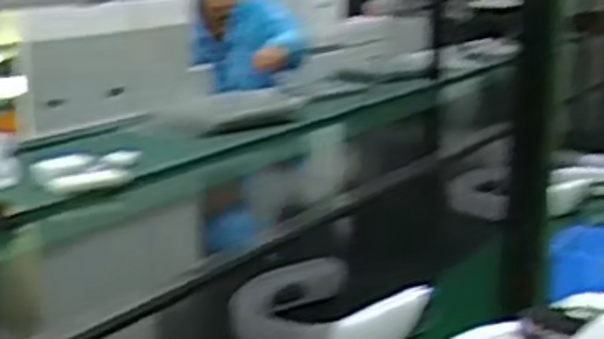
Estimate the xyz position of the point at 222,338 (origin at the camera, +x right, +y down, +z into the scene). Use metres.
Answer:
(-0.096, 0.204, 1.177)

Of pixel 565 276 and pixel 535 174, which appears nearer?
pixel 535 174

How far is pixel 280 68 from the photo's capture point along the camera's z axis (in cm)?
290.9

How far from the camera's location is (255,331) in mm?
1107

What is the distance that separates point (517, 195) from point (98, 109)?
1.411 meters

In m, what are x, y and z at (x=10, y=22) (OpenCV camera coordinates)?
(-0.704, -0.357, 2.363)

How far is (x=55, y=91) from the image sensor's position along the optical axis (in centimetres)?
217.6

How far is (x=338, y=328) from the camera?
1075 mm

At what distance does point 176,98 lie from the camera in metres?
2.379

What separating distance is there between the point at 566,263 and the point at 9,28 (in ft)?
5.112

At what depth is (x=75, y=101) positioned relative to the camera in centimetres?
221.7

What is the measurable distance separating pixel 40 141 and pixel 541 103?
1.393 m

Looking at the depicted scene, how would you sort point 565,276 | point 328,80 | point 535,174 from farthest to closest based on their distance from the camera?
point 328,80 > point 565,276 > point 535,174

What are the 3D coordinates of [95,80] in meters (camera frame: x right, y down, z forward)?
(-0.482, -0.208, 2.286)

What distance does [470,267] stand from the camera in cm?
120.6

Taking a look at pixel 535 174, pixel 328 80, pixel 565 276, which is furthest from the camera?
pixel 328 80

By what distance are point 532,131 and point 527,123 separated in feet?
0.048

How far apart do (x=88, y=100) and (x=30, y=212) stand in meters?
0.495

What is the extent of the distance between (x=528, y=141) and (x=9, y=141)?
1392 millimetres

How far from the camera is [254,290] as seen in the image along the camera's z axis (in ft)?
3.801

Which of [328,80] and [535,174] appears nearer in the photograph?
[535,174]

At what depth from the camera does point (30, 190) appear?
6.014 ft
